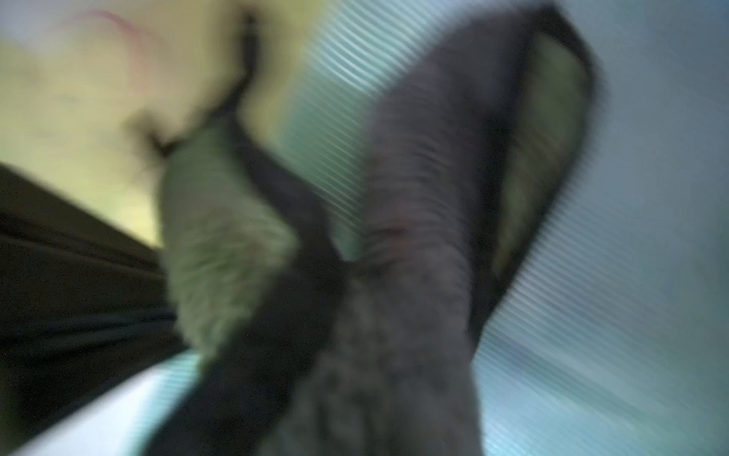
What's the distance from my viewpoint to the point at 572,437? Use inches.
Approximately 3.5 inches

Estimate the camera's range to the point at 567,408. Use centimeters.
Approximately 8.8 centimeters

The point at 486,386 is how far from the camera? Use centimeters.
Approximately 9.0 centimeters

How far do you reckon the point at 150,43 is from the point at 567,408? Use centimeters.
Approximately 23.6 centimeters

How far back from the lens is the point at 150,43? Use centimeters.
Approximately 13.1 centimeters

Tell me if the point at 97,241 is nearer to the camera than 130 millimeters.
Yes

